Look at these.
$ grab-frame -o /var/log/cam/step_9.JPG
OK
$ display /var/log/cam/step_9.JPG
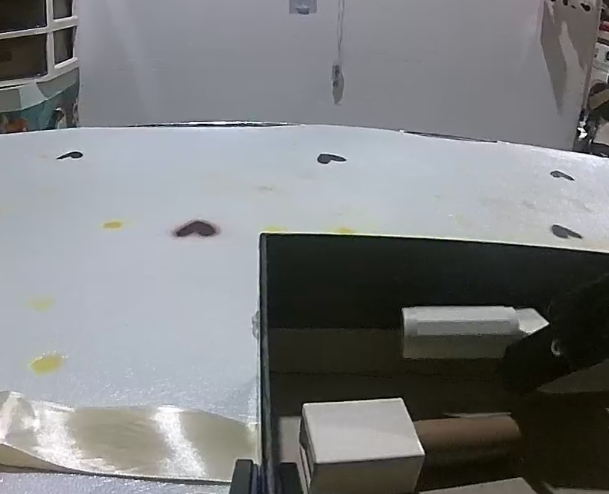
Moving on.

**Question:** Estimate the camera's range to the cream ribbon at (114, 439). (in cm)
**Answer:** 20.6 centimetres

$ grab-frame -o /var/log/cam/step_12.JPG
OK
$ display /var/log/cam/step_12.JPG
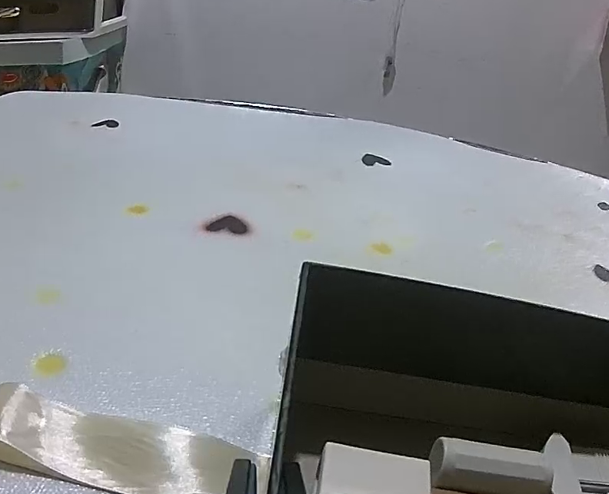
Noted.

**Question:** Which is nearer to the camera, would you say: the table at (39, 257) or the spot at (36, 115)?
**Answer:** The table at (39, 257)

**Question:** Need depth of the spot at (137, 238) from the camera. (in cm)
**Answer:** 34.3 centimetres

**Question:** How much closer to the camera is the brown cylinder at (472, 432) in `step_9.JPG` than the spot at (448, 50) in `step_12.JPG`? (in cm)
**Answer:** 92.4 centimetres

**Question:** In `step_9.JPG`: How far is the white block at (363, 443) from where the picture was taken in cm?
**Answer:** 18.9 centimetres

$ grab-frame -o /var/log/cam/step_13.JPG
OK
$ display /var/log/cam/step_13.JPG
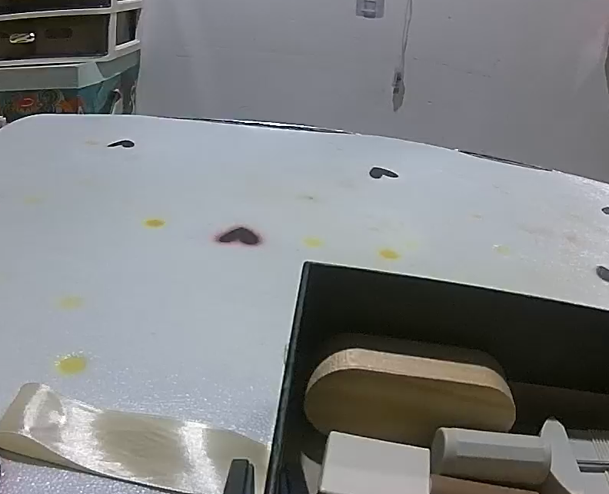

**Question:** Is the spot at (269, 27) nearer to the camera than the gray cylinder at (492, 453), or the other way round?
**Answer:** The gray cylinder at (492, 453)

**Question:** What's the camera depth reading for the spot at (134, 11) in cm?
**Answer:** 109.1 centimetres

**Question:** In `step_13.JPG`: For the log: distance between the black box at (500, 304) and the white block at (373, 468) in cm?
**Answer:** 8.6 centimetres

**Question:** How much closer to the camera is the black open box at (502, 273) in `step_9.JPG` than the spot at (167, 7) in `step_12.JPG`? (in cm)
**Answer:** 86.9 centimetres

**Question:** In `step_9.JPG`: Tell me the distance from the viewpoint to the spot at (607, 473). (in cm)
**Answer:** 20.5 centimetres

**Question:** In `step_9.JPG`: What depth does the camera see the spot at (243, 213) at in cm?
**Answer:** 42.1 centimetres

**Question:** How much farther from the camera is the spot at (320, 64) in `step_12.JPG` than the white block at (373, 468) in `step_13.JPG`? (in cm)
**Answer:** 96.4 centimetres

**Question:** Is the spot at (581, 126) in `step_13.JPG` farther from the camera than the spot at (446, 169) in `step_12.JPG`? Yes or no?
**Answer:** Yes

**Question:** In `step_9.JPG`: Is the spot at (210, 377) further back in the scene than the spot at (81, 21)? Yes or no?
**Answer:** No

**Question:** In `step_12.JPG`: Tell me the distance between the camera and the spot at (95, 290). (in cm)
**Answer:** 28.9 centimetres

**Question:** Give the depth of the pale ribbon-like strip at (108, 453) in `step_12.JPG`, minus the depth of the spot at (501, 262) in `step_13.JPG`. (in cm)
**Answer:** -21.2 centimetres

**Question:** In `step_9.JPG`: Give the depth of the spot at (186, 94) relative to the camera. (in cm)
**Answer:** 118.8 centimetres

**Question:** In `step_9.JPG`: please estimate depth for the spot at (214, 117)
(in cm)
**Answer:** 121.2 centimetres

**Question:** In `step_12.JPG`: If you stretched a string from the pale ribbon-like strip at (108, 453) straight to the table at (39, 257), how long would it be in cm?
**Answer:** 15.7 centimetres

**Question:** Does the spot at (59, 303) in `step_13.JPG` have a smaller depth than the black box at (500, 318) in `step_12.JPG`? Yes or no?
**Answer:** No

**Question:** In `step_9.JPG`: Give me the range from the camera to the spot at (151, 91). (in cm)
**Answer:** 117.8 centimetres

